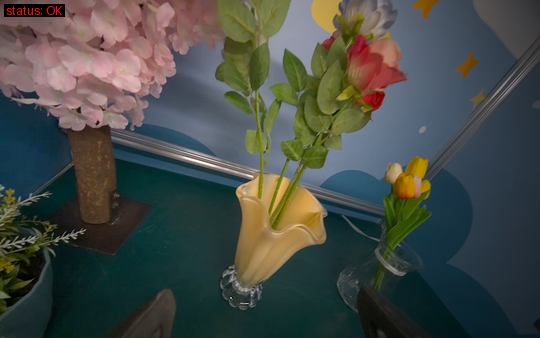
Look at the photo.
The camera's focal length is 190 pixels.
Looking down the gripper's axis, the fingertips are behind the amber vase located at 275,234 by 132 mm.
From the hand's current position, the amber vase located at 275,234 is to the right.
